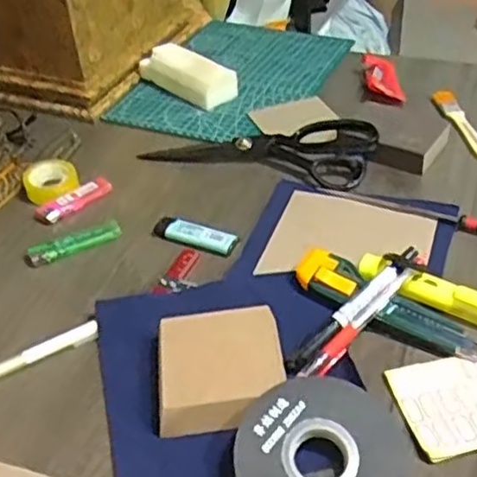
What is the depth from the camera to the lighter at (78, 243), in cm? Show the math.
Edges: (24, 260), (120, 227)
Actual size across the line of sight ~ 9.1 cm
Apparent size = sqrt((120 - 24)**2 + (260 - 227)**2) = 102 px
Focal length ~ 690 px
Distance from the camera = focal length * actual size / apparent size = 690 * 9.1 / 102 = 61.6 cm
